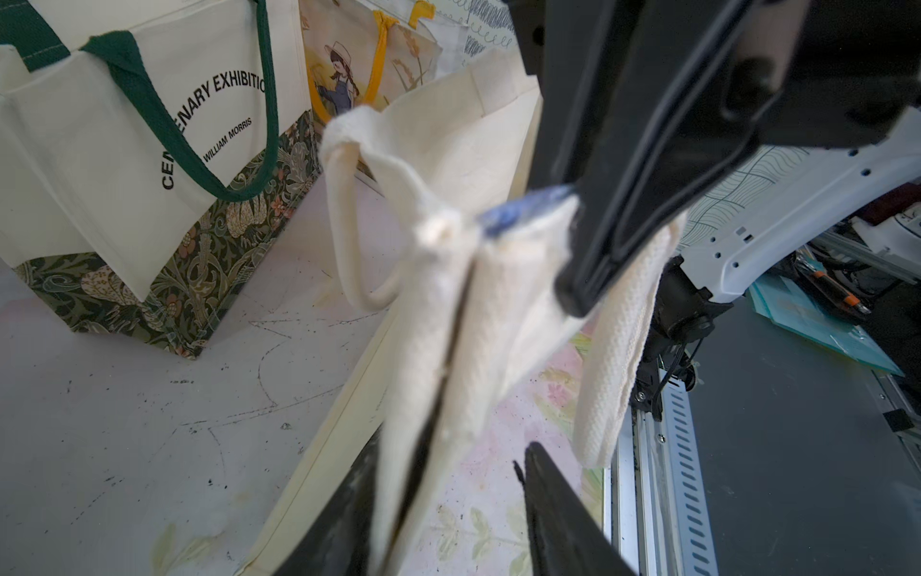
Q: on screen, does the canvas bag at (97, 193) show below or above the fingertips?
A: Above.
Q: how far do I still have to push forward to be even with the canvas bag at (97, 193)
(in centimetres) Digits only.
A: 15.0
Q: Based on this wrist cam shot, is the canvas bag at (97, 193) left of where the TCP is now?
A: Yep.
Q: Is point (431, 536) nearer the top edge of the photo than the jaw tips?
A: Nope.
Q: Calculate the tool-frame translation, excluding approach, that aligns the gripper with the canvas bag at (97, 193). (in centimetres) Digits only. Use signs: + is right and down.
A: -23.3, -4.0
